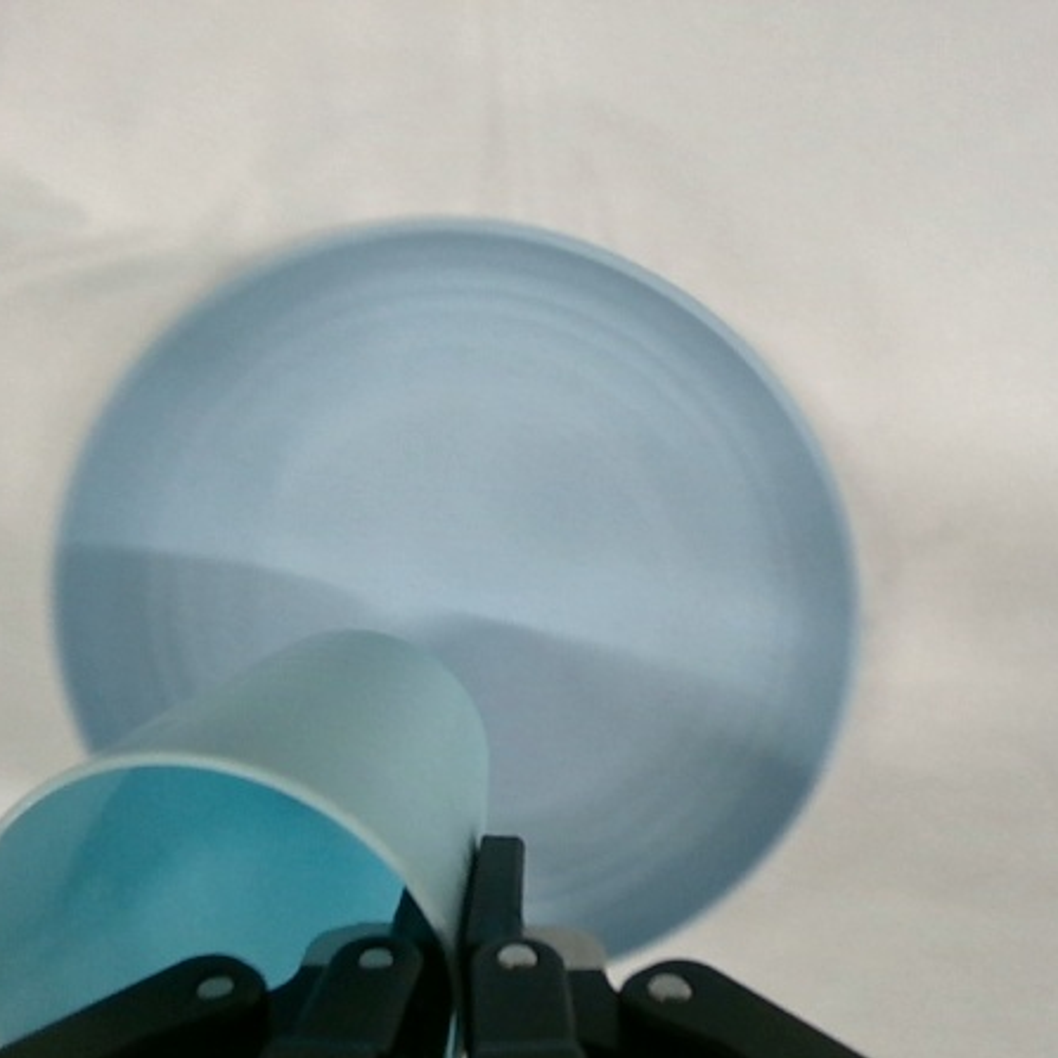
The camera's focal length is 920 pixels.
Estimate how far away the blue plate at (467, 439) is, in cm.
23.5
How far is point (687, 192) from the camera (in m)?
0.215
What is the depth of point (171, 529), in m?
0.232
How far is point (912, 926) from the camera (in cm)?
26.8
